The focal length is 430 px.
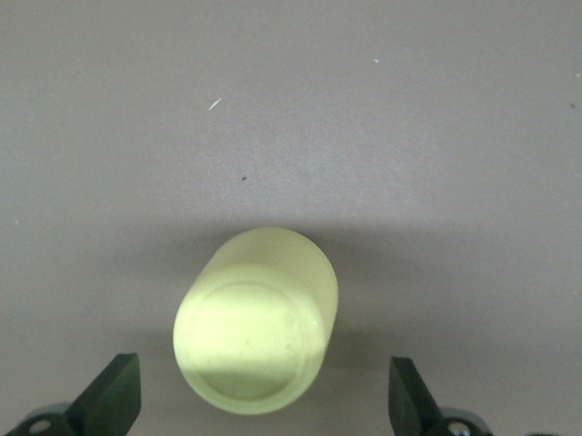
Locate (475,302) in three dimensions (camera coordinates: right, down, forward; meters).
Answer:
(0.101, 0.046, 0.230)

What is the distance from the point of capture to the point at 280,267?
0.162 metres

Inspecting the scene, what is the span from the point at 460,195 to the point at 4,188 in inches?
10.04

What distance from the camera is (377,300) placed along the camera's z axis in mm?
233

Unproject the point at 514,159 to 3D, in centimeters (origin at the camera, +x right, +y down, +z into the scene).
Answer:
(12.1, -3.2, 22.7)

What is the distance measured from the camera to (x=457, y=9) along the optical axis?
0.226 meters

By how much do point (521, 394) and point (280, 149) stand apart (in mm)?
189

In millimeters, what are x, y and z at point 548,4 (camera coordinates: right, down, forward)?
(139, -115, 224)

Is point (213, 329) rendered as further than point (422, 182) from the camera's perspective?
No

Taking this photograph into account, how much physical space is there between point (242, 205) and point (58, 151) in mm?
109

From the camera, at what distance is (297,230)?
23.3 centimetres

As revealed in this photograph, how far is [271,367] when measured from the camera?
0.501 ft

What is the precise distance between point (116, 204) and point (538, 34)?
24.9 centimetres

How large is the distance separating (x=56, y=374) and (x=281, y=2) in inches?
9.59

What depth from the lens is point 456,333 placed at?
0.758ft

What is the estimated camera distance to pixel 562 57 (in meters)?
0.224

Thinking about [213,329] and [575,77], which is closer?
[213,329]

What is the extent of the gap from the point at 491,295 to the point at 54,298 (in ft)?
0.800

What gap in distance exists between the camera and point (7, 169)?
0.240m

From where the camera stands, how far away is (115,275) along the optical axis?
239 millimetres

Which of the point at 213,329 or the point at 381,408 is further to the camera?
the point at 381,408
